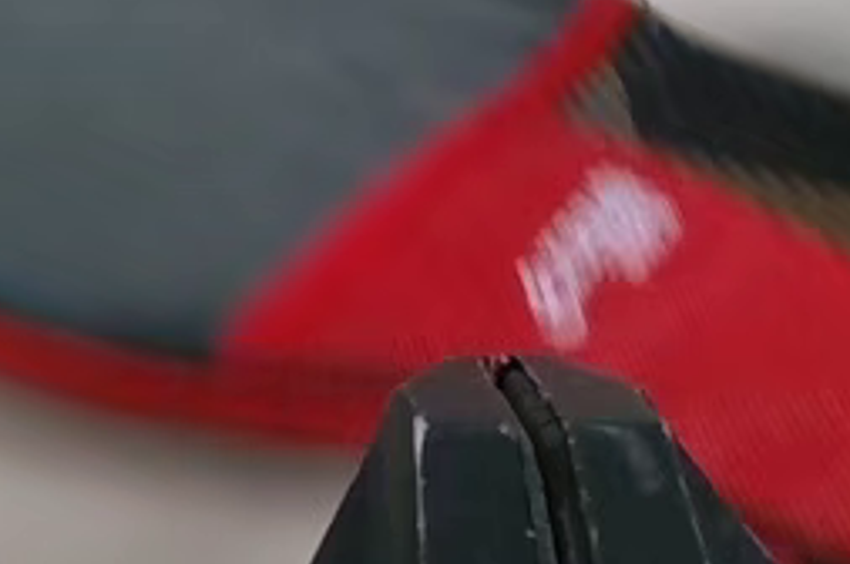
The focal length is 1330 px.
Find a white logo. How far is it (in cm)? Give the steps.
Position in the image: (616, 229)
Edge pixels: (551, 220), (623, 281)
Apparent span = √((623 - 551)² + (281 - 220)²) = 94 px
Real span ≈ 1.6 cm
Depth = focal length · real span / apparent span = 1330 · 1.6 / 94 = 22.6 cm
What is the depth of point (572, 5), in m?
0.280
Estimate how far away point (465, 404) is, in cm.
8.2
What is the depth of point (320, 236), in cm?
22.4
